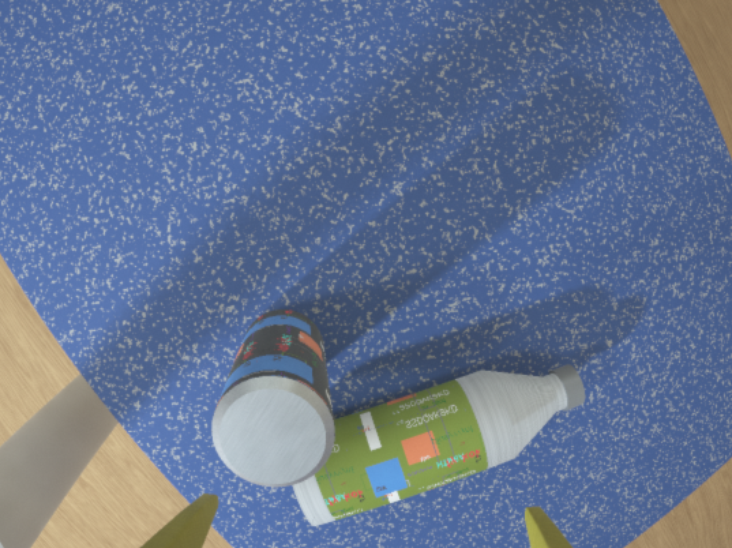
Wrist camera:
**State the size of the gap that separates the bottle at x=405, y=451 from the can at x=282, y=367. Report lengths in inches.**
0.9

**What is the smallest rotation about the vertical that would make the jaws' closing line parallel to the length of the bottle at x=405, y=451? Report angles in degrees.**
17

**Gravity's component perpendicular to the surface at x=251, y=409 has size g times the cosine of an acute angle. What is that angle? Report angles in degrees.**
0

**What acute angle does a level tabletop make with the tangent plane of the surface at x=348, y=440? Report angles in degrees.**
57

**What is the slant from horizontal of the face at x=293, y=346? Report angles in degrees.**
90

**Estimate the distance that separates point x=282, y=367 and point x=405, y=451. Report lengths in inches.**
4.5

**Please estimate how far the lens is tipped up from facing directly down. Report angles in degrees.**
11

